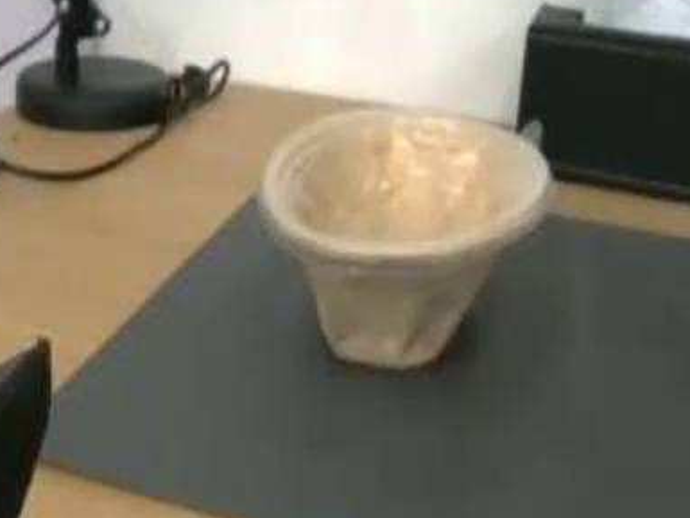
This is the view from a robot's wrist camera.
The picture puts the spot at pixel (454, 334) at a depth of 49.4 cm.
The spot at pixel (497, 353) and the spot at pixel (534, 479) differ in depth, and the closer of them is the spot at pixel (534, 479).
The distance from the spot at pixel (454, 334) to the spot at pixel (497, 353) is 2.8 cm.
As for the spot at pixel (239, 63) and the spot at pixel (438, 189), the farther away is the spot at pixel (239, 63).
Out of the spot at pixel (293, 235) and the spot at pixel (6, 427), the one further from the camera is the spot at pixel (293, 235).
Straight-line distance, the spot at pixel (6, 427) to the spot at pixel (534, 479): 30.5 cm.
